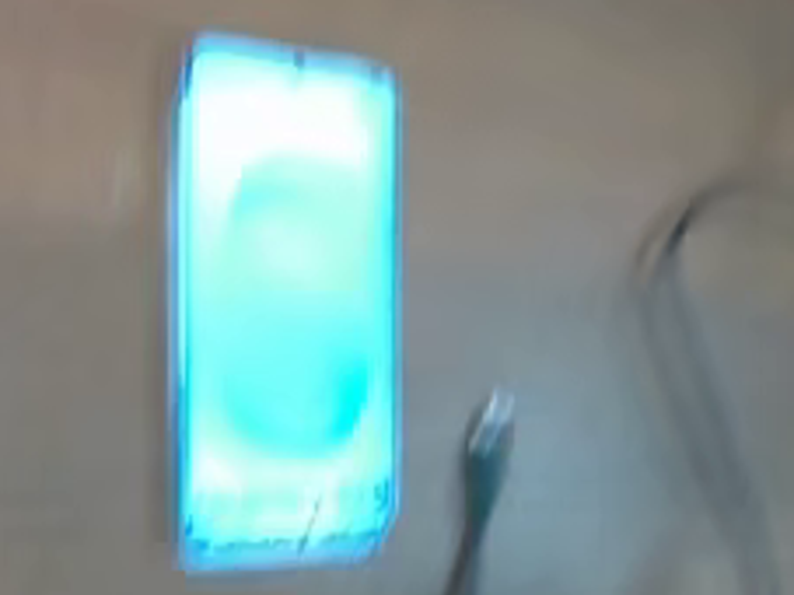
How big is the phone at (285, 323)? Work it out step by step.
True size: about 15.9 cm
Edges: (285, 47), (285, 565)
Apparent size = 565 - 47 = 518 px
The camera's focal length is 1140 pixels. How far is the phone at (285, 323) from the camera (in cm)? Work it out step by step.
Depth = focal length * true size / apparent size = 1140 * 15.9 / 518 = 35.0 cm
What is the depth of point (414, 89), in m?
0.377
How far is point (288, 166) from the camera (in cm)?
34.2
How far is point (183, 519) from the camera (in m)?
0.331
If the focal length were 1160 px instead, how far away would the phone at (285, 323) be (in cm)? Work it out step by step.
Depth = focal length * true size / apparent size = 1160 * 15.9 / 518 = 35.6 cm
